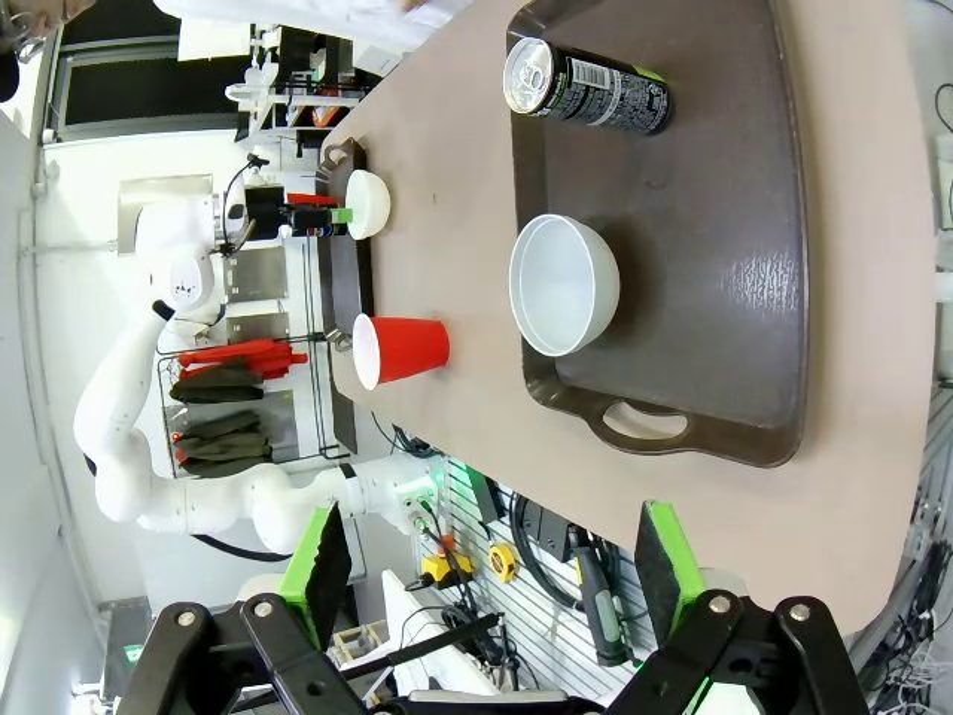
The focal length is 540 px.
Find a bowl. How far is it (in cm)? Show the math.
Position in the image: (563, 271)
Opposite edges: (564, 216), (564, 355)
Size in the image = 355 - 216 = 139 px
Physical size ~ 11.0 cm
Depth = focal length * physical size / size in the image = 540 * 11.0 / 139 = 42.7 cm
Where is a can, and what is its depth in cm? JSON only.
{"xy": [560, 82], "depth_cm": 29.5}
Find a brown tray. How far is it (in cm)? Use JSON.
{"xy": [696, 204], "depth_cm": 34.9}
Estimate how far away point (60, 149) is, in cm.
322.9
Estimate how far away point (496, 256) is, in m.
0.58
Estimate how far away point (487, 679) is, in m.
1.00
